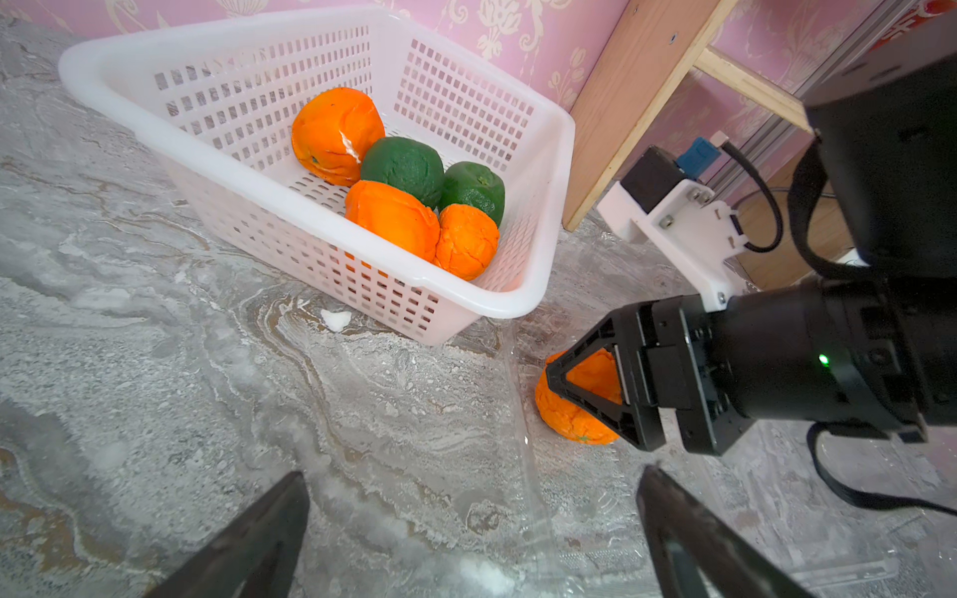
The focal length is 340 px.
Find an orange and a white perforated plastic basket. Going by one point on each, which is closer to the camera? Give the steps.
Orange: pixel (337, 125), depth ≈ 27.7 cm
White perforated plastic basket: pixel (207, 88), depth ≈ 22.4 cm
Compare the depths: 22.4 < 27.7
Answer: white perforated plastic basket
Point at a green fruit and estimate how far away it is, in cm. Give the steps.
Location: (400, 163)
Opposite edges: (368, 151), (442, 182)
Apparent size = √((442 - 368)² + (182 - 151)²) = 80 px
True size ≈ 6.3 cm
Distance from the camera = focal length × true size / apparent size = 340 × 6.3 / 80 = 26.8 cm
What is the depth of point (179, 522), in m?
0.156
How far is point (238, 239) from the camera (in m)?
0.234
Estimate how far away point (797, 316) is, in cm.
13.7
